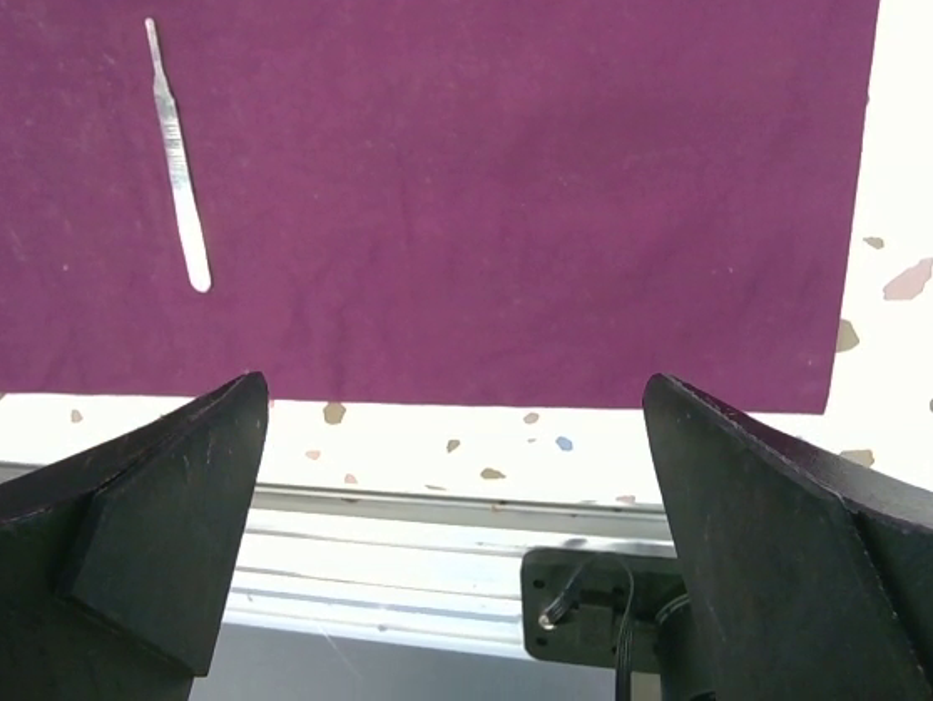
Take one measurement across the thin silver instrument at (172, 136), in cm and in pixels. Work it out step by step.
Actual size ≈ 12.5 cm
Edges: (151, 19), (201, 291)
Size in the image = √((201 - 151)² + (291 - 19)²) = 277 px
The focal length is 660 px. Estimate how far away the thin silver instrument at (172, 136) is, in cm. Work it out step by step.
Depth = focal length · actual size / size in the image = 660 · 12.5 / 277 = 29.8 cm
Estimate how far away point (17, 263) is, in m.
0.346
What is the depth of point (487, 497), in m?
0.342
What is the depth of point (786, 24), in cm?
23.3
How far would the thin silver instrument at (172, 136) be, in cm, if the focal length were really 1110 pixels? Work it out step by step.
Depth = focal length · actual size / size in the image = 1110 · 12.5 / 277 = 50.1 cm
